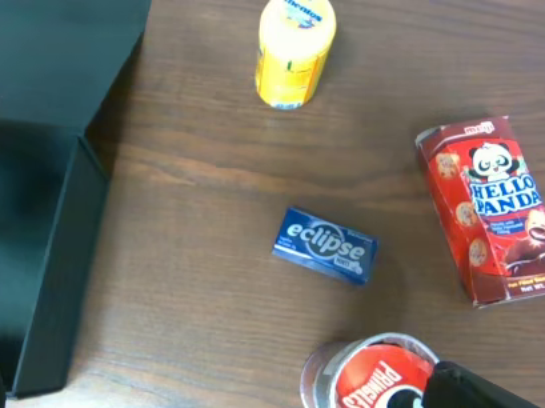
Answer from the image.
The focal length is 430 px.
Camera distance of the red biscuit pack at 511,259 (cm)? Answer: 31.2 cm
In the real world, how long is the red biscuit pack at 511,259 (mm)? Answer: 140 mm
